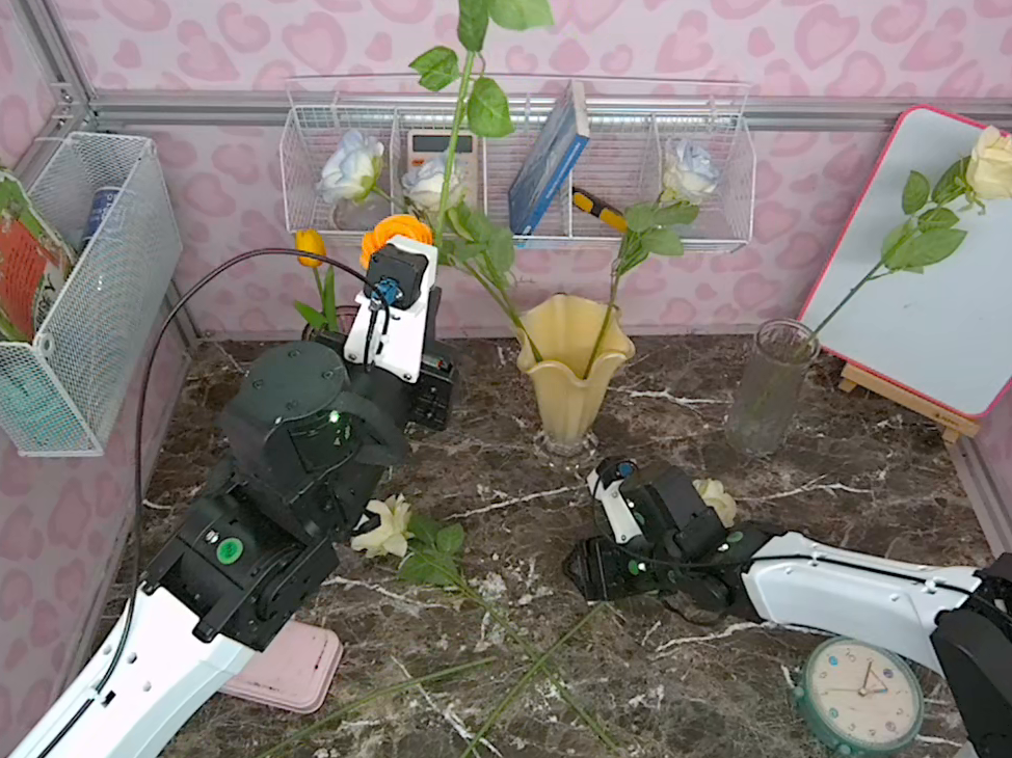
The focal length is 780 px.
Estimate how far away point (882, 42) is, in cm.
92.9
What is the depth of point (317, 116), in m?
0.954
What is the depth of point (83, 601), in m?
0.992
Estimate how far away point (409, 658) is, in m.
0.905
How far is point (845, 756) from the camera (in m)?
0.813
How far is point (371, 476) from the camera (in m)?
0.496
